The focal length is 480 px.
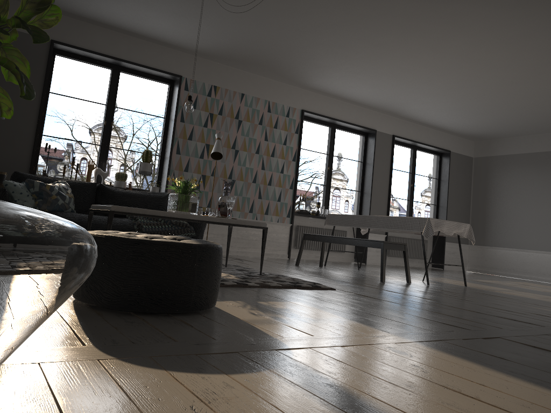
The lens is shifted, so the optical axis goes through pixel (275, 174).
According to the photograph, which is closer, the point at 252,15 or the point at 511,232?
the point at 252,15

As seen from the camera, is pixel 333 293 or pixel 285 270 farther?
pixel 285 270

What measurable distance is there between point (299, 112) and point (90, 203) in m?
4.20

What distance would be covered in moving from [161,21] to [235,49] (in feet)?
3.82

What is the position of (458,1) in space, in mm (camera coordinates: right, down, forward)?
(1902, -1798, 4956)

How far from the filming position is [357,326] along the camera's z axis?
7.86ft

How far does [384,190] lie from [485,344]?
24.0 ft

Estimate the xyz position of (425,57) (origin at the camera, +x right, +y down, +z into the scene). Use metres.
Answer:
(2.05, -1.59, 6.50)

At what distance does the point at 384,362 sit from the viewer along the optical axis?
1734mm

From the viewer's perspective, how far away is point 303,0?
5281 millimetres

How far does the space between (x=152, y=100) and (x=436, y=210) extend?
32.1m

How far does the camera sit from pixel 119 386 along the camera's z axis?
1.22 metres

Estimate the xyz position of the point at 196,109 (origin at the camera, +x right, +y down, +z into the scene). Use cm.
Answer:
(-122, -99, 732)

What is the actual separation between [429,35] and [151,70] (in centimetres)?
387

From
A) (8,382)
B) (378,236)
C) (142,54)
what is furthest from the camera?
(378,236)

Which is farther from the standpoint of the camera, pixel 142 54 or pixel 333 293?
pixel 142 54

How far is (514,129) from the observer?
9.74 metres

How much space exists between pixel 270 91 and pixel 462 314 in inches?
219

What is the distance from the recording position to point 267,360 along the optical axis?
159 cm

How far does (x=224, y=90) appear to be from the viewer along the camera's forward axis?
7.61m

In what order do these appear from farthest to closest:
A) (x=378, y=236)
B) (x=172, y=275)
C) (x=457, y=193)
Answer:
(x=457, y=193)
(x=378, y=236)
(x=172, y=275)

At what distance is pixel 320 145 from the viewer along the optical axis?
4823 cm

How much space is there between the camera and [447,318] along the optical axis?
9.85 feet
